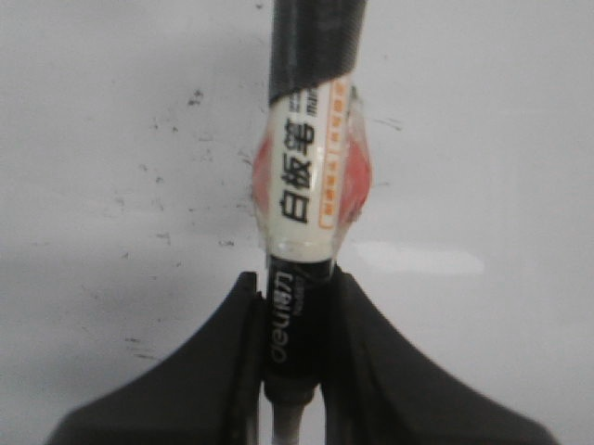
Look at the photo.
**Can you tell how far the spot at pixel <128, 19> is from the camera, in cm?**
I'd say 15.1 cm.

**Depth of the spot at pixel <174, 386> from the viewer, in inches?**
Looks like 2.6 in.

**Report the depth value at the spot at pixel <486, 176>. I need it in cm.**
That's 17.9 cm.

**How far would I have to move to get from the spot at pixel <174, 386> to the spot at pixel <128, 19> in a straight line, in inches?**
The distance is about 5.0 in.

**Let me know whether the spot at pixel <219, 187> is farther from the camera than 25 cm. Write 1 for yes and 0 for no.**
0

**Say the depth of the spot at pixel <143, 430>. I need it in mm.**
It's about 53 mm away.

